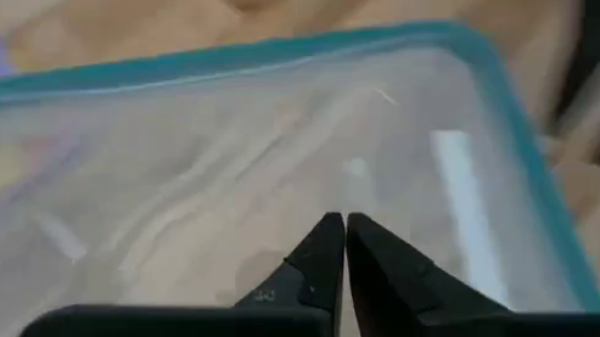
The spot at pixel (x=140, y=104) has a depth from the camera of 23 cm.
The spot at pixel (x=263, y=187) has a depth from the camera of 22 cm.
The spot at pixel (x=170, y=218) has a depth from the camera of 21 cm.
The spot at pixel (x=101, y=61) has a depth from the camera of 23 cm.
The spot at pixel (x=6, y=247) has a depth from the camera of 19 cm.
